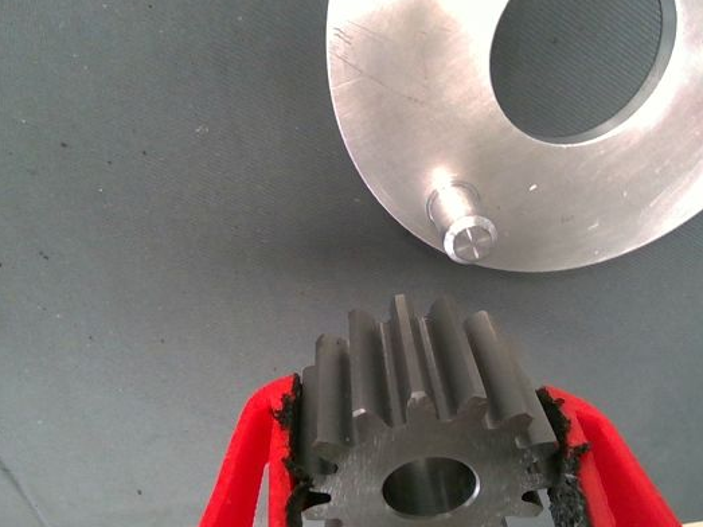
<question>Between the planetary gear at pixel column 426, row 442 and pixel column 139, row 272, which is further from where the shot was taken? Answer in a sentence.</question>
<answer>Given pixel column 139, row 272 and the planetary gear at pixel column 426, row 442, the farther one from the lens is pixel column 139, row 272.</answer>
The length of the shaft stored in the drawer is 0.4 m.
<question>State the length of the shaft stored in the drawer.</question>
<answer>The shaft stored in the drawer is 0.4 m long.</answer>
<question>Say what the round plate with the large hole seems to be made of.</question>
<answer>Shiny, scratched metal</answer>
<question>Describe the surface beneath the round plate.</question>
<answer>A flat, dark grey surface</answer>
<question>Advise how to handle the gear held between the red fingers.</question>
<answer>Grip it firmly on opposite sides and avoid knocking its teeth against anything.</answer>
